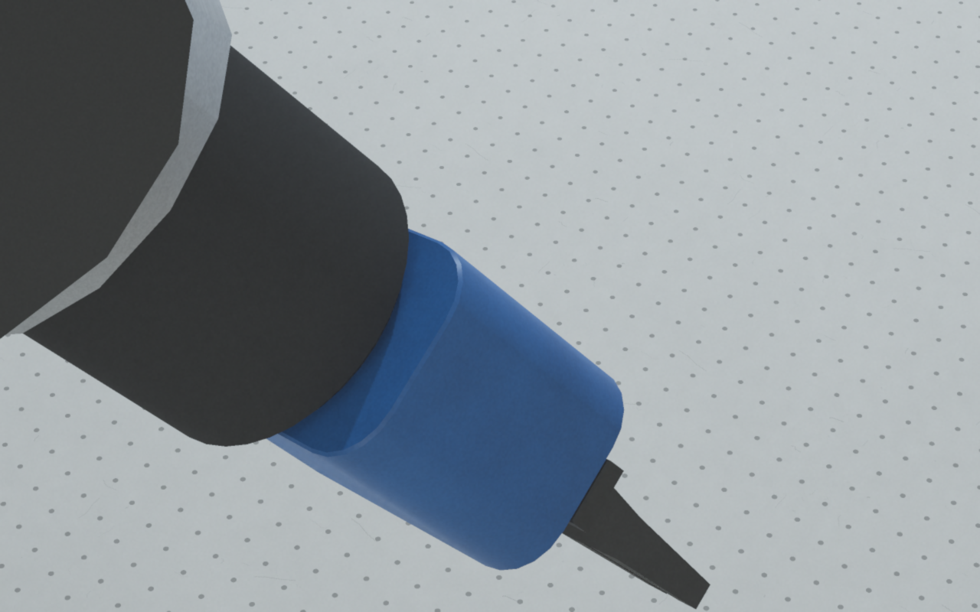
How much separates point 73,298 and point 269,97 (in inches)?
2.23

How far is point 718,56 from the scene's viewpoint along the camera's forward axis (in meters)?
1.046

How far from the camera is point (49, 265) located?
359 mm

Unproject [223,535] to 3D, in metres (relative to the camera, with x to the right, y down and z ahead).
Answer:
(-0.101, 0.087, 0.841)

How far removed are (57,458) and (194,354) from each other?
0.478 m

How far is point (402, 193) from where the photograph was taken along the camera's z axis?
38.52 inches

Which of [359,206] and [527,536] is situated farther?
[527,536]

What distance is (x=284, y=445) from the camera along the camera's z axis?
473 millimetres

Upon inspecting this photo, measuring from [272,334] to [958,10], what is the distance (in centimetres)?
72.7

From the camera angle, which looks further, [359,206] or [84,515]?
[84,515]

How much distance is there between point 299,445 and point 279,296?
0.119 ft

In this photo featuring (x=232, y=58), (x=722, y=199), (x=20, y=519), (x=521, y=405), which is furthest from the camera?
(x=722, y=199)

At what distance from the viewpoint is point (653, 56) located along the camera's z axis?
3.431 ft

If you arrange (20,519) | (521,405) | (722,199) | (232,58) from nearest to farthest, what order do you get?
(232,58) → (521,405) → (20,519) → (722,199)

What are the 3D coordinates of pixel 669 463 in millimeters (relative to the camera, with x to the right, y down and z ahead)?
(70, 61, 866)

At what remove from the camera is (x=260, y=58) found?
104.6cm

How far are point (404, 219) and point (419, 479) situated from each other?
5.1 centimetres

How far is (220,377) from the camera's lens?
41.3cm

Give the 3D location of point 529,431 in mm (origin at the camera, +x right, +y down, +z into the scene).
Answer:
(8, 25, 443)

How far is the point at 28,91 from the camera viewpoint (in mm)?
335

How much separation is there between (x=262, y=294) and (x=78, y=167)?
0.064 metres

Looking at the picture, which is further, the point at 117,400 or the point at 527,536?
the point at 117,400

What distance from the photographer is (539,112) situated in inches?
40.04
